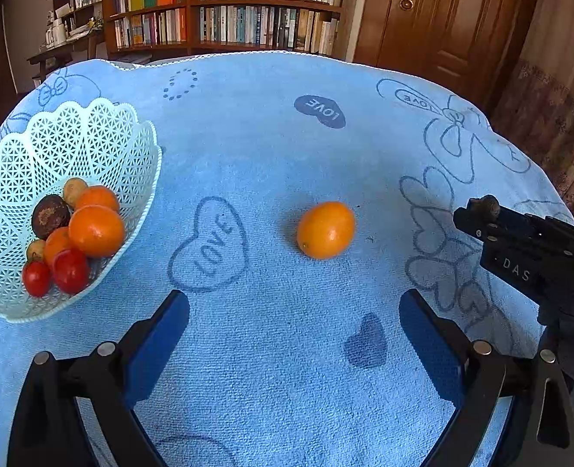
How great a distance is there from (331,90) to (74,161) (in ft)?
1.157

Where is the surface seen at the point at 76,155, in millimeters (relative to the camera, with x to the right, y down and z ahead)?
(-218, -77, 202)

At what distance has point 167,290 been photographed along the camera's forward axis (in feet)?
0.536

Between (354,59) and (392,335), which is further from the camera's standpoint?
(354,59)

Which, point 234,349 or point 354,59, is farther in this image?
point 354,59

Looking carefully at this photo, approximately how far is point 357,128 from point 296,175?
123 millimetres

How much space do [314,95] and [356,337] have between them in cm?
31.5

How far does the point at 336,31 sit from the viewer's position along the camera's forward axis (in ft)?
3.056

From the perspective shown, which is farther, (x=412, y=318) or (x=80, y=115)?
(x=80, y=115)

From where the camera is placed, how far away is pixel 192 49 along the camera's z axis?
3.847 ft

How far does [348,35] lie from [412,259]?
1.288 metres

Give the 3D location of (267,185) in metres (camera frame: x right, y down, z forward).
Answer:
(-0.017, -0.042, 0.228)

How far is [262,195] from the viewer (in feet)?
0.721

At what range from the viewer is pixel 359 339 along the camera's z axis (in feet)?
0.521

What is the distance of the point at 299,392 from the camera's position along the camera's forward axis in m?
0.136

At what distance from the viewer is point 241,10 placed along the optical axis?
969 mm

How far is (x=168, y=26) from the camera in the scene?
1.107 m

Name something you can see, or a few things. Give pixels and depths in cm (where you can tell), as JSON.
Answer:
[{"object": "bookshelf", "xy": [230, 4], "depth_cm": 95.4}, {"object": "pale green lattice basket", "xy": [79, 139], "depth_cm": 19.9}, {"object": "blue towel", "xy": [278, 143], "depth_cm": 26.4}, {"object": "wooden door", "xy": [446, 0]}]
